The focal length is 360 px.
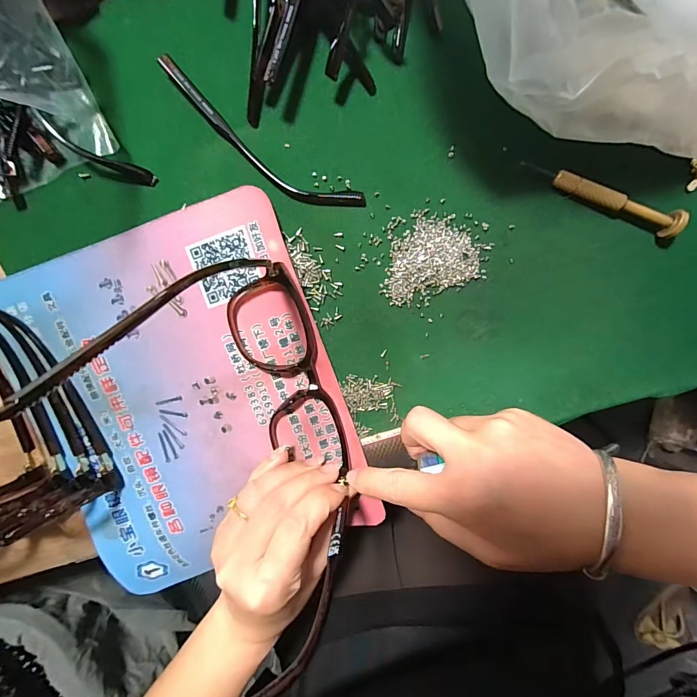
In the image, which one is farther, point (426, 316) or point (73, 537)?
point (73, 537)

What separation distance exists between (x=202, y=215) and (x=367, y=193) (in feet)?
0.327

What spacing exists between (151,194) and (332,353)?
14.6 cm

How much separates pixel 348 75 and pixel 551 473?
23.7 centimetres

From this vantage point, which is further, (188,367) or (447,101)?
(188,367)

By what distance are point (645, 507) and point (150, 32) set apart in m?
0.349

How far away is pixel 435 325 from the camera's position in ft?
0.751

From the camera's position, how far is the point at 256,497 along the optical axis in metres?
0.211

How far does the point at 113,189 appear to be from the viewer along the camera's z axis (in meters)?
0.220

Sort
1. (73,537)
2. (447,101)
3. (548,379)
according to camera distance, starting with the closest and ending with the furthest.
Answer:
1. (447,101)
2. (548,379)
3. (73,537)

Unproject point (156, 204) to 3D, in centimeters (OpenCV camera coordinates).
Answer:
(-11.7, -8.7, 22.1)

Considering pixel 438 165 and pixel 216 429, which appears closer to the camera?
pixel 438 165

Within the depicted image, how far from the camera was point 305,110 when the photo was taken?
0.694 ft

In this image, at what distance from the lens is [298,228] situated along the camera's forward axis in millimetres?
221

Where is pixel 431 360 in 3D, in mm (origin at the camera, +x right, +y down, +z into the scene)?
(53, 8, 233)

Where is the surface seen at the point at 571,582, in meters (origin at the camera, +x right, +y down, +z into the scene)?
(0.189, 0.198, 0.308)

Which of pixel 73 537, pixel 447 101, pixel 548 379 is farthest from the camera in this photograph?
pixel 73 537

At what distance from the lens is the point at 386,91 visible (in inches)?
8.17

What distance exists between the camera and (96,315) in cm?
22.9

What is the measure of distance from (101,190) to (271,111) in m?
0.114

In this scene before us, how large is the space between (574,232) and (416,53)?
0.137 metres

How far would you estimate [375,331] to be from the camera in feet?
0.760

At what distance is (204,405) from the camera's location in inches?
9.38
